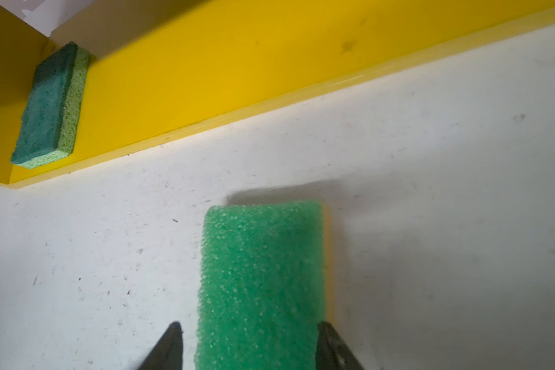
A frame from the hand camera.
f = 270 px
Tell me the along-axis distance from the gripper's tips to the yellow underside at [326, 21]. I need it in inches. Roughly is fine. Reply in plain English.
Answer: To be level with the yellow underside at [326, 21], the gripper must still advance 5 in.
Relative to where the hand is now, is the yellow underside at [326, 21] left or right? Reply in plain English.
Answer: In this image, the yellow underside at [326, 21] sits on the gripper's right.
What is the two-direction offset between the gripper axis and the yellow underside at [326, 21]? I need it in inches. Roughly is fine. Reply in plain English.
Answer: The in-plane displacement from the gripper axis to the yellow underside at [326, 21] amounts to 2 in to the right and 4 in up.
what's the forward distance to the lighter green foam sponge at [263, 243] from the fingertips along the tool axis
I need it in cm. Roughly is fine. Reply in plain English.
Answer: The axial distance from the jaws to the lighter green foam sponge at [263, 243] is 5 cm.
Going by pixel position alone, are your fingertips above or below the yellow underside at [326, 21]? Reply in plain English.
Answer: The fingertips appear below the yellow underside at [326, 21] in the image.
